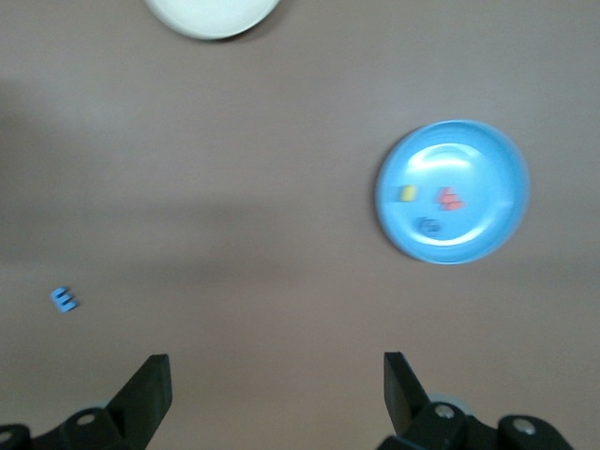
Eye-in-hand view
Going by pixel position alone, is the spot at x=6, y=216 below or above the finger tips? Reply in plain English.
In the picture, the spot at x=6, y=216 is above the finger tips.

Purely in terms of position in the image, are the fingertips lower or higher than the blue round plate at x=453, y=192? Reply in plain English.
In the image, the fingertips appear lower than the blue round plate at x=453, y=192.

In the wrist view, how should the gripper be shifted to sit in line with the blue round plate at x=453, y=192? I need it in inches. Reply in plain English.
Adjust 9.0 inches right and 2.6 inches up.

